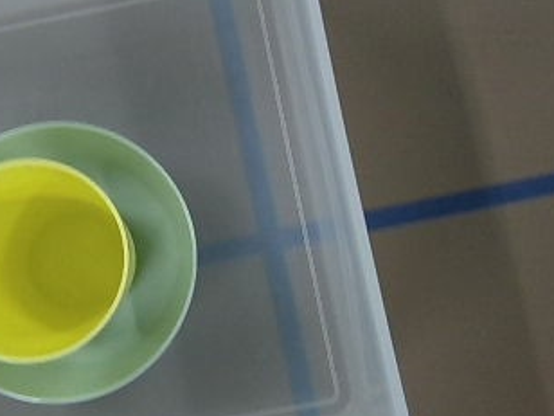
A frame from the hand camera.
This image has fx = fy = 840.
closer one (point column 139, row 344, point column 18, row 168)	point column 18, row 168
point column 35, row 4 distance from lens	389 mm
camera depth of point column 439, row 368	385 mm
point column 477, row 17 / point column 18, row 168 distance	223 mm
